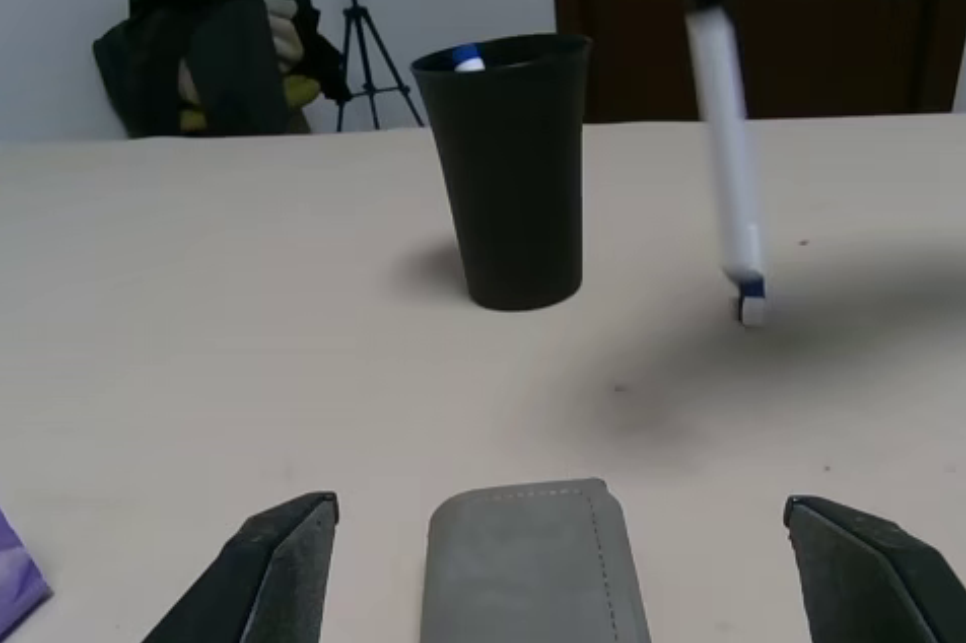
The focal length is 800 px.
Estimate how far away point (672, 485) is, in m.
0.274
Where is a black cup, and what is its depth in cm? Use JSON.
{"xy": [510, 118], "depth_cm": 34.1}
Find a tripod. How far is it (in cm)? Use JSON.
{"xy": [356, 17], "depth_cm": 224.7}
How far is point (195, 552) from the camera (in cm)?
28.0
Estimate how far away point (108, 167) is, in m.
0.830
